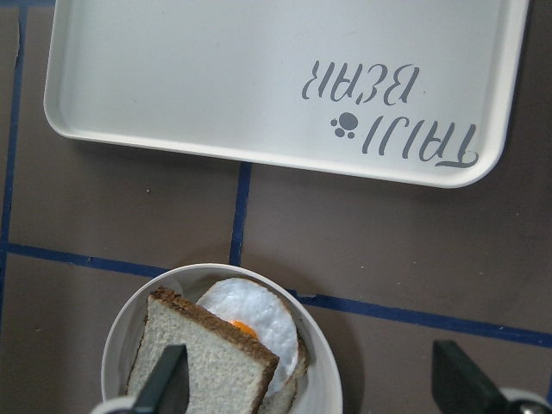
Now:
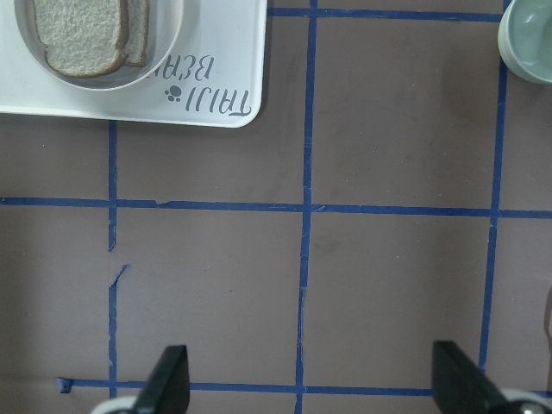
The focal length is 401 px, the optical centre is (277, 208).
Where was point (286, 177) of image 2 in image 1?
[532, 282]
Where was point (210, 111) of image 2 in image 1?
[404, 157]
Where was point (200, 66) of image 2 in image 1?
[394, 82]
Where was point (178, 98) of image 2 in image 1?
[351, 133]
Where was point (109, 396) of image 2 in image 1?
out of view
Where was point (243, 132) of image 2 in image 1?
[459, 195]
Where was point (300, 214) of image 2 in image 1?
[550, 352]
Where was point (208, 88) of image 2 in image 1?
[404, 118]
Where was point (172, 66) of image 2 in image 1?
[348, 82]
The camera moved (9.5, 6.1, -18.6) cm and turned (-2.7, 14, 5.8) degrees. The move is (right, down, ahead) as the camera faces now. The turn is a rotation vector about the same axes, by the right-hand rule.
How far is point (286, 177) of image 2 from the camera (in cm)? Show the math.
In image 1: (532, 282)
Lens distortion: small
Without the rotation = (532, 282) rotated by (2.7, -14, -5.8) degrees = (414, 237)
Disparity in x = 414 - 286 = 128 px
Pixels from centre = 414 - 277 = 137 px
Depth = (focal length * move right - pixels from centre * move ahead) / disparity = (401 * 9.5 - 137 * (-18.6)) / 128 = (3809.5 - (-2548.2)) / 128 = 6357.7 / 128 = 49.7 cm
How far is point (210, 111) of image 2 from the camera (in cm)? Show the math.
In image 1: (404, 157)
Lens distortion: small
Without the rotation = (404, 157) rotated by (2.7, -14, -5.8) degrees = (296, 133)
Disparity in x = 296 - 210 = 86 px
Pixels from centre = 296 - 277 = 19 px
Depth = (focal length * move right - pixels from centre * move ahead) / disparity = (401 * 9.5 - 19 * (-18.6)) / 86 = (3809.5 - (-353.4)) / 86 = 4162.9 / 86 = 48.4 cm
